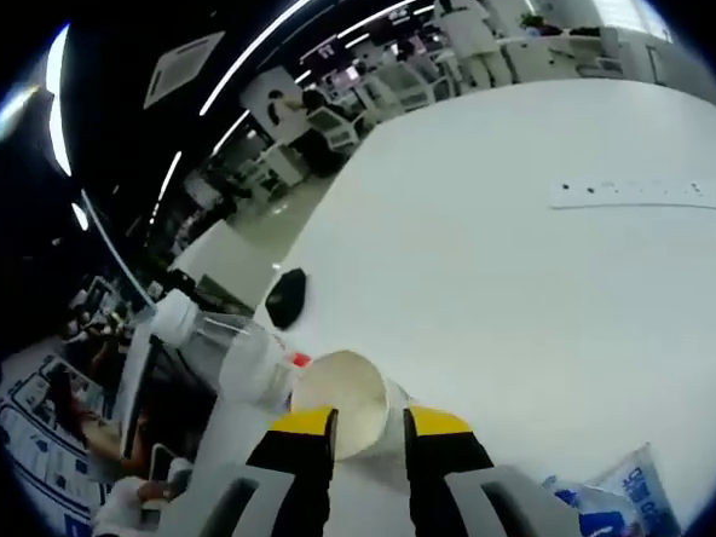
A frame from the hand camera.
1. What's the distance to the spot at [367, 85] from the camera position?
about 254.2 centimeters
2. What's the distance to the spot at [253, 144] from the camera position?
about 412.9 centimeters
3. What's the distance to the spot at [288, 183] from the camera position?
about 351.6 centimeters
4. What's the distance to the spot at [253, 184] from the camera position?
about 430.4 centimeters
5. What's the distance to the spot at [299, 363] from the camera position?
about 16.4 centimeters
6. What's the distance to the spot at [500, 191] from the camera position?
about 28.2 centimeters
